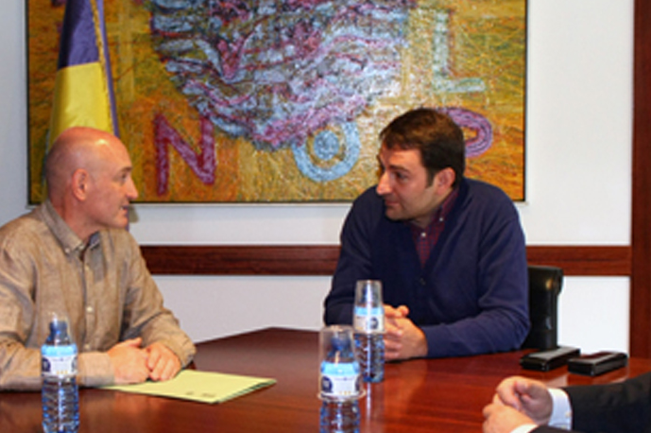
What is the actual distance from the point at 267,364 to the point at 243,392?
377mm

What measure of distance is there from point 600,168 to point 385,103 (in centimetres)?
93

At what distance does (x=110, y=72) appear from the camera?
13.5 ft

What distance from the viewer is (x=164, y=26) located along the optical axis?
4.36m

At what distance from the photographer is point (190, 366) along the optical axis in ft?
8.26

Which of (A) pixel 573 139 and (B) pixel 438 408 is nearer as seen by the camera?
(B) pixel 438 408

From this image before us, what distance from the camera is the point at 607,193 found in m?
4.18

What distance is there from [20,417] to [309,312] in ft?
8.12

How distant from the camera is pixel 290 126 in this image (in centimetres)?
429

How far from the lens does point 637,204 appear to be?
13.6 ft

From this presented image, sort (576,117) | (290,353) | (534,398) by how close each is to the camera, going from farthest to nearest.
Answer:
(576,117), (290,353), (534,398)

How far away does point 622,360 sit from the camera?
2.59 metres

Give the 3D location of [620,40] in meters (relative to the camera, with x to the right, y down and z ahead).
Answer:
(1.20, -0.72, 4.16)

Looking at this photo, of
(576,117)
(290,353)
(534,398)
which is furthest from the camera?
(576,117)

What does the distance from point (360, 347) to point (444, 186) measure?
0.99m

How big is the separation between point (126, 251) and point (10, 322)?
60cm

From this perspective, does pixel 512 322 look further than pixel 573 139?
No

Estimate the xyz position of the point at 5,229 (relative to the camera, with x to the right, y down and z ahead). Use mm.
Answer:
(-843, 33, 2523)

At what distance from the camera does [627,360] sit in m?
2.67

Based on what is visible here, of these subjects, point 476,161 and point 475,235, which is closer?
point 475,235

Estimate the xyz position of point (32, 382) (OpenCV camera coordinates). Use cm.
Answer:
(-66, 37, 215)

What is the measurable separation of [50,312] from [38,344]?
0.09 metres

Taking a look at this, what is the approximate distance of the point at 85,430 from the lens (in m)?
1.83
